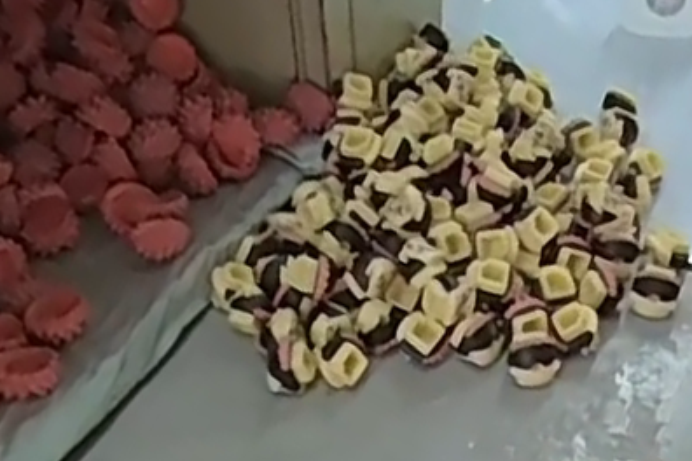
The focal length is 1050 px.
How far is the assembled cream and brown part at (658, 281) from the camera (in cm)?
36.7
